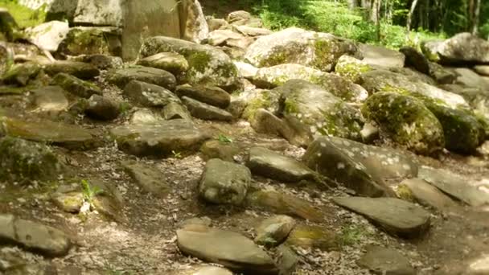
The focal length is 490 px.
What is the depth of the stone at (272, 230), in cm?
443.8
